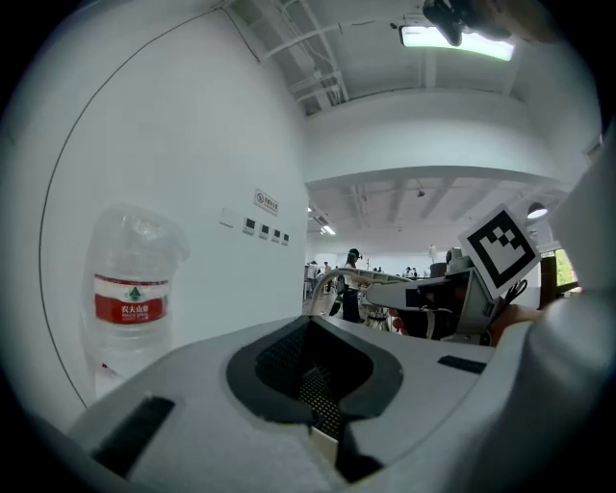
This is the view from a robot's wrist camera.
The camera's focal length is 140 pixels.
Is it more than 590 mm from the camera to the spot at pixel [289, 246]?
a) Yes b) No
a) Yes
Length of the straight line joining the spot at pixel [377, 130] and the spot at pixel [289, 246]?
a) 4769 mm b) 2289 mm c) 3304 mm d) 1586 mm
d) 1586 mm
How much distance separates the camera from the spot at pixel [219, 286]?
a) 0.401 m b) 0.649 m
b) 0.649 m
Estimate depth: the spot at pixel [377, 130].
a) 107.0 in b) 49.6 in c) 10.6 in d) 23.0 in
b) 49.6 in
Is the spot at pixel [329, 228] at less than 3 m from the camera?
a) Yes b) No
b) No
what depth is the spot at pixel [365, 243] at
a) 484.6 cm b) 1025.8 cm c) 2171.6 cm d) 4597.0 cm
a) 484.6 cm
